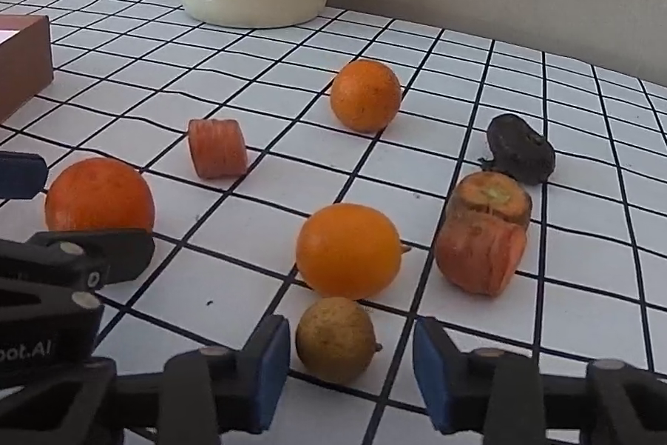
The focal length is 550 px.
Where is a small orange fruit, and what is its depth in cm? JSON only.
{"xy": [348, 248], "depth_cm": 18.3}
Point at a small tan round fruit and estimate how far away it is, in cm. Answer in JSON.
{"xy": [336, 335], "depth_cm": 14.8}
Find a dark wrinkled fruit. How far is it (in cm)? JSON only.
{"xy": [524, 154], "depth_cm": 26.3}
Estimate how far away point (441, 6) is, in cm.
50.9
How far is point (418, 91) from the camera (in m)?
0.363
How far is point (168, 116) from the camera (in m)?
0.300
